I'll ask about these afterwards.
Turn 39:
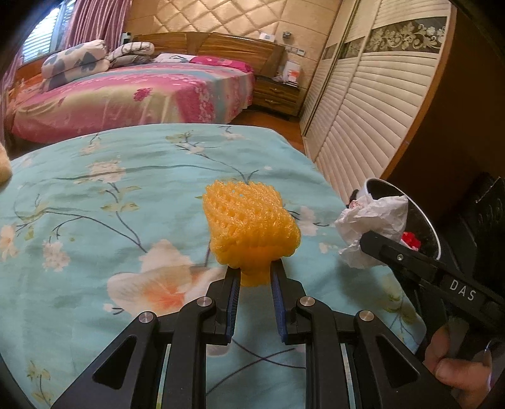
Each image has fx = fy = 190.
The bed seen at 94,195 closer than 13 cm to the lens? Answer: No.
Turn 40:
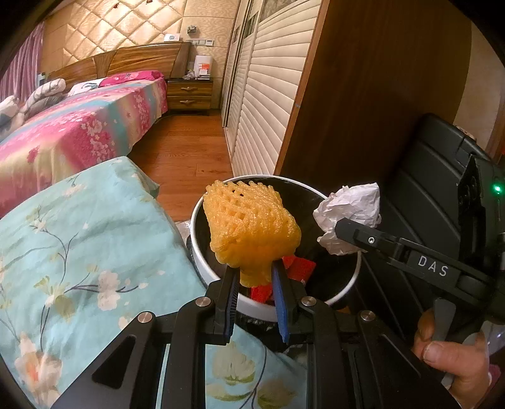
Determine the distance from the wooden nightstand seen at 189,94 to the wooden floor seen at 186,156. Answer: 98.8 cm.
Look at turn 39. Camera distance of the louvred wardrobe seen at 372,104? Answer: 66.1 cm.
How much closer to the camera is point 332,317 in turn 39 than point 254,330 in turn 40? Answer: 8.1 cm.
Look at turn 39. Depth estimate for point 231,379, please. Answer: 10.0 cm.
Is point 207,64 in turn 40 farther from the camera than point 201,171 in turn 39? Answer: Yes.
